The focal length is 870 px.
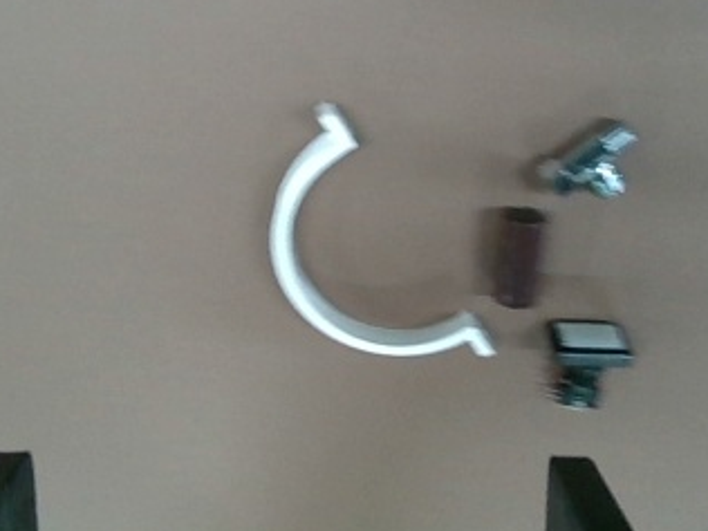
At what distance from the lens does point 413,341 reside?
59.4 cm

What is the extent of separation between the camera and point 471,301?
1.964 ft

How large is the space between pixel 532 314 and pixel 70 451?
0.348 m

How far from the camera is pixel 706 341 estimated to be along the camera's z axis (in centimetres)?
61.3

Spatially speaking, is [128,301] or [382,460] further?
[382,460]

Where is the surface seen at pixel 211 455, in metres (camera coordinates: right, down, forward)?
(-0.104, 0.138, 0.651)

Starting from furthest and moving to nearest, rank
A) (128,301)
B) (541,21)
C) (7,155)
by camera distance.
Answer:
(128,301) > (7,155) > (541,21)

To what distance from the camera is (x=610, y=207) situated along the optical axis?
0.570 metres

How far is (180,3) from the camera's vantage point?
51.2 centimetres

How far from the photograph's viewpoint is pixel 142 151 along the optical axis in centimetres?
55.1

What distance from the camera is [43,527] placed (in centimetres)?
67.8

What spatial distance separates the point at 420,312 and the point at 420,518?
175 millimetres

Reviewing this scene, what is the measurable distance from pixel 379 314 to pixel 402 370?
0.047m

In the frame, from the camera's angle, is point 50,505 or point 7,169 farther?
point 50,505

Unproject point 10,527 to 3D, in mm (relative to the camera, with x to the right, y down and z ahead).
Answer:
(-57, 43, 147)

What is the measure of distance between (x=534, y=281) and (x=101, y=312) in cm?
29.2

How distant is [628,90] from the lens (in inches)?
21.13

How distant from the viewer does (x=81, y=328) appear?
0.605 metres

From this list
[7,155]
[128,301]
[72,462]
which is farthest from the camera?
[72,462]

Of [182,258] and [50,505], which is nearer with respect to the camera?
[182,258]

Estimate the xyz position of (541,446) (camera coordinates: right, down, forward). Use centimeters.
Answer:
(13.6, 13.1, 64.9)

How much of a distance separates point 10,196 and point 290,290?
0.636 ft

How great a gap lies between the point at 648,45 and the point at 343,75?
0.619 ft
